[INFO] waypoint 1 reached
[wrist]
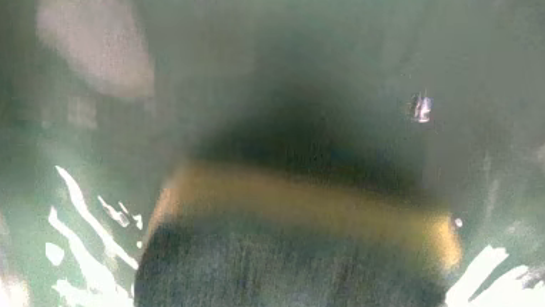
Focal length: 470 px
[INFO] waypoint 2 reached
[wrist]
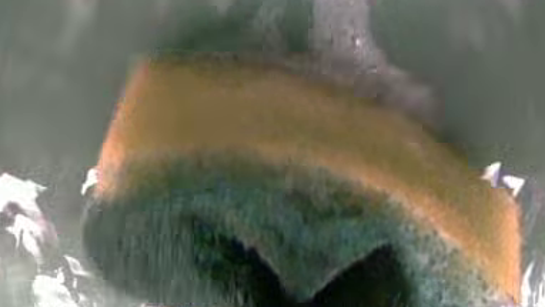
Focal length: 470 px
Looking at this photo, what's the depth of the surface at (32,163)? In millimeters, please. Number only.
88
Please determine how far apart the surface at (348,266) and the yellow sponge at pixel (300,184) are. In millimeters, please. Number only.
18
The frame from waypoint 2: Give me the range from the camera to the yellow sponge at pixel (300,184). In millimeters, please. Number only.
71
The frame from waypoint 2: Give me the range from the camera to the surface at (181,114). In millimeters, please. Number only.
77
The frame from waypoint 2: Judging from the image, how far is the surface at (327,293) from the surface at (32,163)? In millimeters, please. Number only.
60
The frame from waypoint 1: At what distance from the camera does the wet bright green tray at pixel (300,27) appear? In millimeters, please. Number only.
105
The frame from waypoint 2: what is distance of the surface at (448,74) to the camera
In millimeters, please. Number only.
76
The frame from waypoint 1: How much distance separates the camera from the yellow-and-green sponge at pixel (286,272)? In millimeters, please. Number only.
97
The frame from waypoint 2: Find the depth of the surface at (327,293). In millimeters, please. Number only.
81
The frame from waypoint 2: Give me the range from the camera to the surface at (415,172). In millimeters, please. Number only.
75
